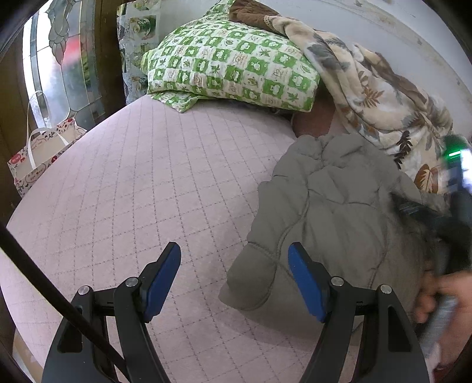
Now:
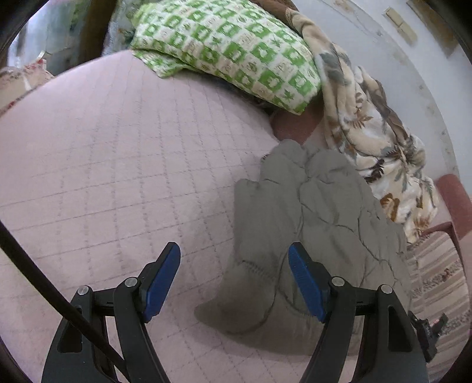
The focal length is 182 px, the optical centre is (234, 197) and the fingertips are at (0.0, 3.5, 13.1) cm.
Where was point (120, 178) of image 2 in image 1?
[158, 199]
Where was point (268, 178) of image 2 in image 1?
[277, 174]
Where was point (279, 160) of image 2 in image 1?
[290, 156]
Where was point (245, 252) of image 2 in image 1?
[250, 236]
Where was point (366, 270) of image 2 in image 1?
[385, 245]
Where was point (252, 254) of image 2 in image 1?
[254, 236]
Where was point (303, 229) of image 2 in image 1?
[310, 213]
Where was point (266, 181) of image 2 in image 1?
[275, 177]
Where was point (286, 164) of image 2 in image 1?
[295, 158]
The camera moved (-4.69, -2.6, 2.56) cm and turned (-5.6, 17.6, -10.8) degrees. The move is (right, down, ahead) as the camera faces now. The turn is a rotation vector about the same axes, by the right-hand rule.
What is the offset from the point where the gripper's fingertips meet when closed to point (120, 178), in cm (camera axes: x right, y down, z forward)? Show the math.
Match in image 1: (158, 199)
Lens distortion: too large to triangulate
Estimated depth ≈ 18.5 cm
Right of the camera ≈ -13.7 cm
Down from the camera ≈ -2.2 cm
From the fingertips = (right, down, depth) - fingertips = (-13.7, -2.2, 18.5) - (0.0, 3.5, 13.1) = (-13.7, -5.7, 5.4) cm
Is that point where the fingertips would close? no
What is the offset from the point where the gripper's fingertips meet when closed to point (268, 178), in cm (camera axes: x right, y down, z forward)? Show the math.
Match in image 1: (277, 174)
Lens distortion: small
Corrected for the turn = (277, 174) rotated by (5.6, -17.6, 10.8) degrees = (226, 160)
Disparity in x = 226 - 268 = -42 px
Pixels from centre = 226 - 234 = -8 px
Depth = (focal length × move right - pixels from centre × move ahead) / disparity = (182 × (-4.69) - (-8) × 2.56) / (-42) = (-853.58 - (-20.48)) / (-42) = -833.1 / (-42) = 19.8 cm
Right of the camera = (x - centre x) × depth / focal length = (268 - 234) × 19.8 / 182 = 3.7 cm
Down from the camera = (y - centre y) × depth / focal length = (178 - 197) × 19.8 / 182 = -2.1 cm
From the fingertips = (right, down, depth) - fingertips = (3.7, -2.1, 19.8) - (0.0, 3.5, 13.1) = (3.7, -5.6, 6.7) cm
Is that point where the fingertips would close? no
